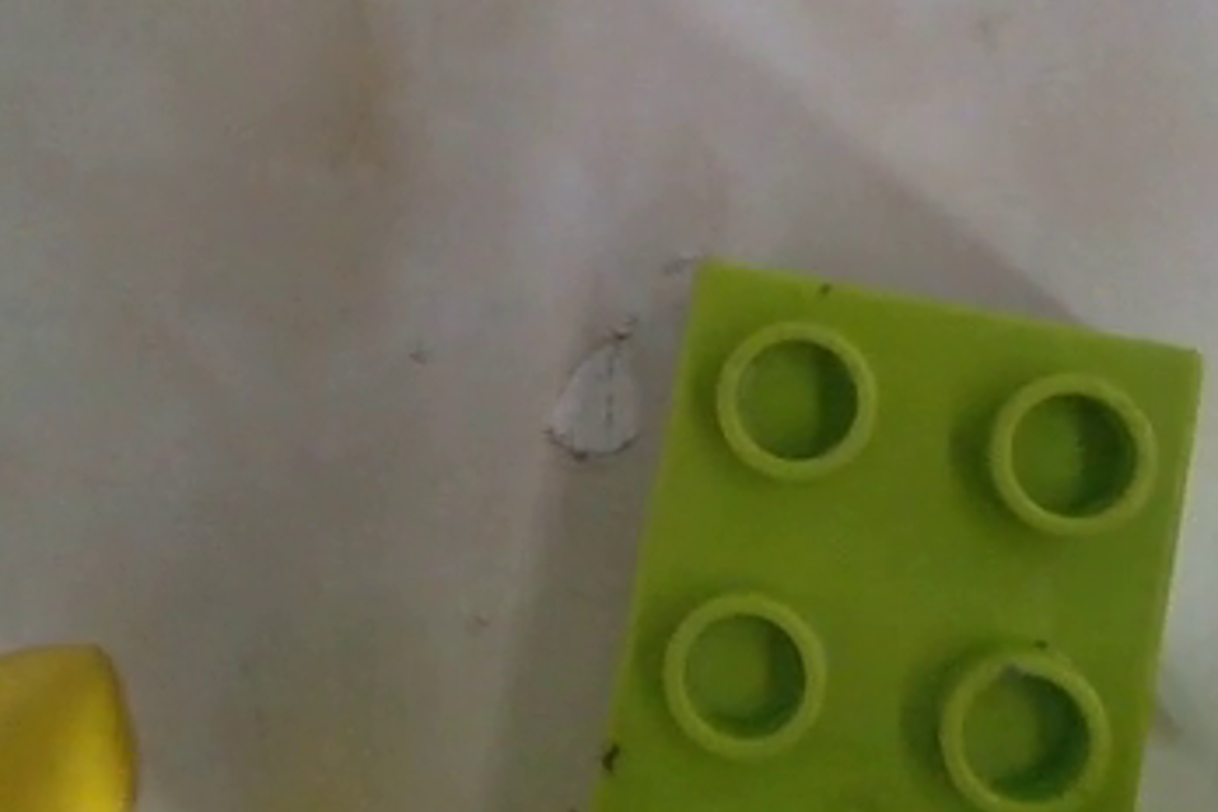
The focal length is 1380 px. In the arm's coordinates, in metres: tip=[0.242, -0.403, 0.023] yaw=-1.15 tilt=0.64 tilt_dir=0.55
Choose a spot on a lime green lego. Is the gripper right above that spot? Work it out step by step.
Lime green lego: at (869, 799)
Where the gripper would land: (681, 727)
Offset right in the picture ≈ 0.013 m
Offset up in the picture ≈ -0.001 m
Picture right, in the arm's axes = (cos(yaw), sin(yaw)) = (cos(-1.15), sin(-1.15)) = (0.408, -0.913)
Picture up, in the arm's axes = (-sin(yaw), cos(yaw)) = (0.913, 0.408)
Move = offset right · picture right + offset up · picture up = 0.013 · (0.408, -0.913) + (-0.001) · (0.913, 0.408) = (0.004, -0.012) m
New position = tip + move = (0.242, -0.403) + (0.004, -0.012) = (0.246, -0.415) m
Distance to move = √(0.004² + (-0.012)²) = 0.013 m
Lined up (within 0.02 m)? 0.013 < 0.02, so yes
